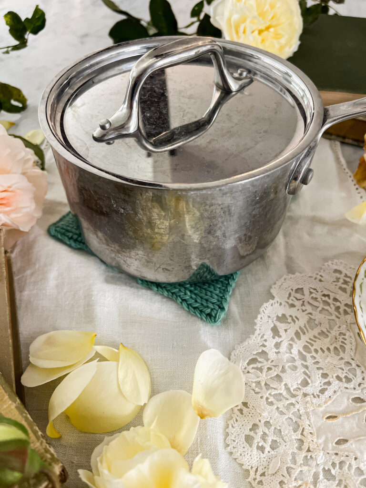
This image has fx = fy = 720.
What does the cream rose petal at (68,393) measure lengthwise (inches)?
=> Roughly 1.9 in at its longest.
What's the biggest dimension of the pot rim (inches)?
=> It comes to about 6.6 in.
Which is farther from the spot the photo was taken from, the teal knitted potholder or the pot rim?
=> It would be the teal knitted potholder.
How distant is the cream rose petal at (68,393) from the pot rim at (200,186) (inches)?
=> About 5.4 in, straight-line.
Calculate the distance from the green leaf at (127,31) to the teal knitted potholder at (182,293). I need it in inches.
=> Around 9.8 in.
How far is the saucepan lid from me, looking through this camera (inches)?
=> 18.4 in from the camera.
